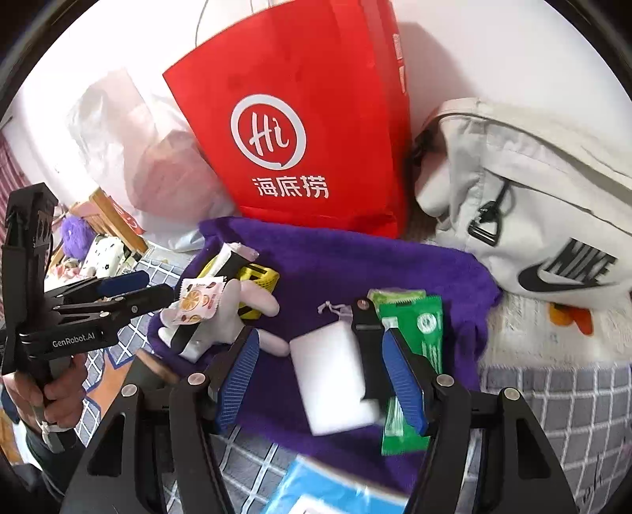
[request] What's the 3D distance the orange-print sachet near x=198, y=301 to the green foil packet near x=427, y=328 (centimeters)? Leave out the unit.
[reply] 21.7
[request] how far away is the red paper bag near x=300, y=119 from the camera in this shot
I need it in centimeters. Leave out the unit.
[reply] 17.6
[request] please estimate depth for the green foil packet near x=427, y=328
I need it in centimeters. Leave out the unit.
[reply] 17.9
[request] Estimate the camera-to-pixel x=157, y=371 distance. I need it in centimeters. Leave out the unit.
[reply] 18.0
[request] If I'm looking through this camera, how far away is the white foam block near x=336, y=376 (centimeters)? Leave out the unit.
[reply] 15.9
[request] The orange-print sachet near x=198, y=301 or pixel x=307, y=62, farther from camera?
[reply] orange-print sachet near x=198, y=301
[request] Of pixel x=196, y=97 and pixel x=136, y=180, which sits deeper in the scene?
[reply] pixel x=136, y=180
